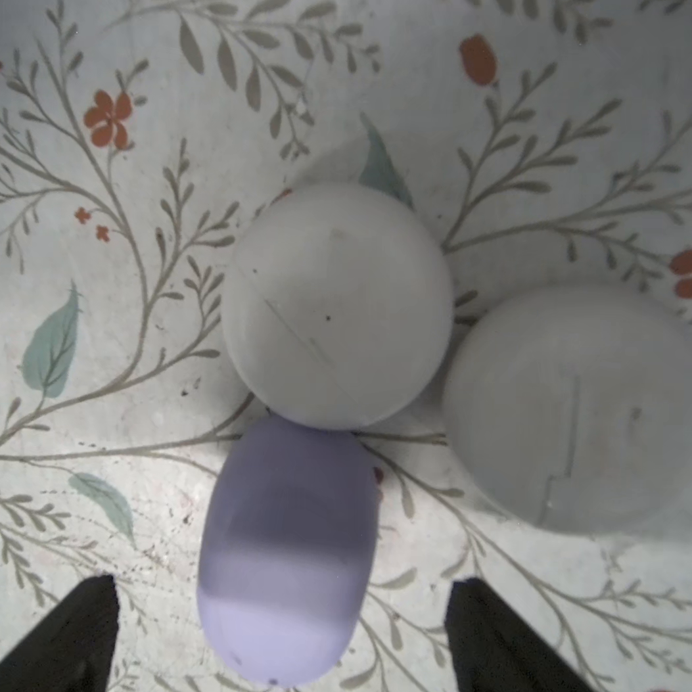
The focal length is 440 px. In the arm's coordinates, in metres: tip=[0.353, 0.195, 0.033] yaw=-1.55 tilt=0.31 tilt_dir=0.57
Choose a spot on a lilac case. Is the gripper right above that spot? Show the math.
Lilac case: pixel (286, 549)
Going straight down, the gripper lands at: (290, 599)
Gap right in the image ≈ -0.001 m
Gap up in the image ≈ 0.011 m
Image right, in the arm's axes = (cos(yaw), sin(yaw)) = (cos(-1.55), sin(-1.55)) = (0.021, -1.000)
Image up, in the arm's axes = (-sin(yaw), cos(yaw)) = (1.000, 0.021)
Move = gap right * image right + gap up * image up = -0.001 * (0.021, -1.000) + 0.011 * (1.000, 0.021) = (0.011, 0.001) m
New position = tip + move = (0.353, 0.195) + (0.011, 0.001) = (0.364, 0.196) m
Distance to move = sqrt(0.011^2 + 0.001^2) = 0.011 m
Lined up (within 0.02 m)? 0.011 < 0.02, so yes
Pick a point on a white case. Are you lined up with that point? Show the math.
White case: pixel (334, 305)
Going straight down, the gripper lands at: (290, 599)
Gap right in the image ≈ 0.008 m
Gap up in the image ≈ 0.059 m
Image right, in the arm's axes = (cos(yaw), sin(yaw)) = (cos(-1.55), sin(-1.55)) = (0.021, -1.000)
Image up, in the arm's axes = (-sin(yaw), cos(yaw)) = (1.000, 0.021)
Move = gap right * image right + gap up * image up = 0.008 * (0.021, -1.000) + 0.059 * (1.000, 0.021) = (0.059, -0.007) m
New position = tip + move = (0.353, 0.195) + (0.059, -0.007) = (0.412, 0.188) m
Distance to move = sqrt(0.059^2 + (-0.007)^2) = 0.059 m
Lined up (within 0.02 m)? 0.059 >= 0.02, so no
